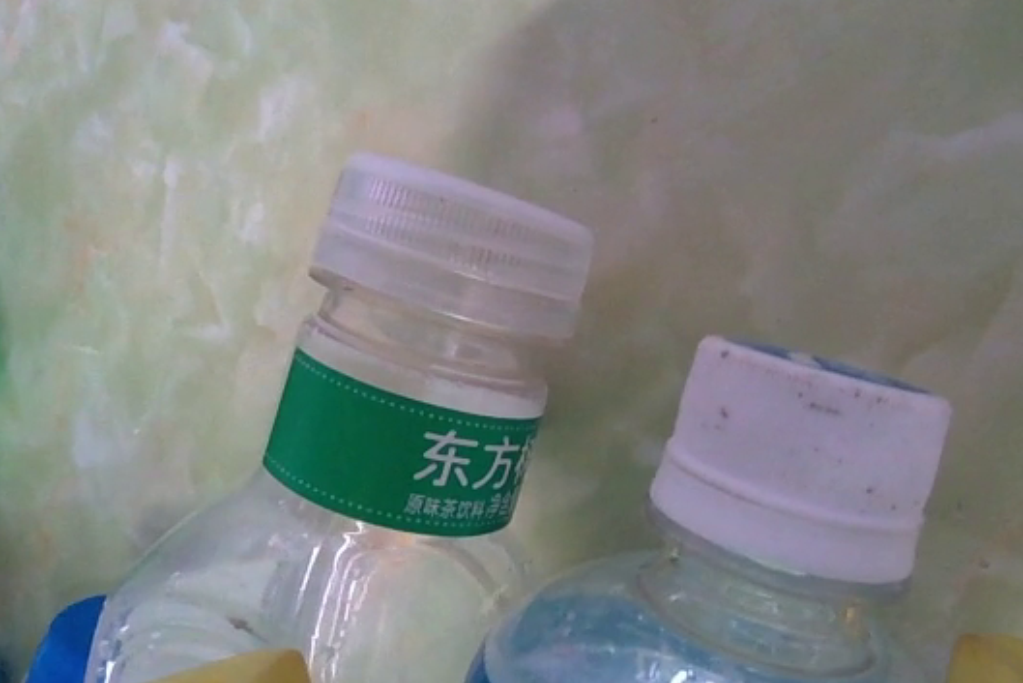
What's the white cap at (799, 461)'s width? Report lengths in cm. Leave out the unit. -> 2.8
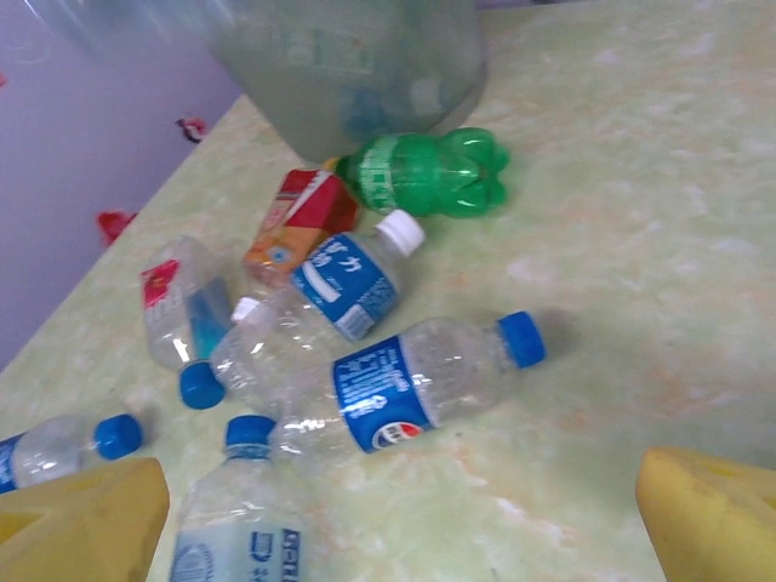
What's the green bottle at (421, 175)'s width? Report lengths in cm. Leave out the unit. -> 5.8
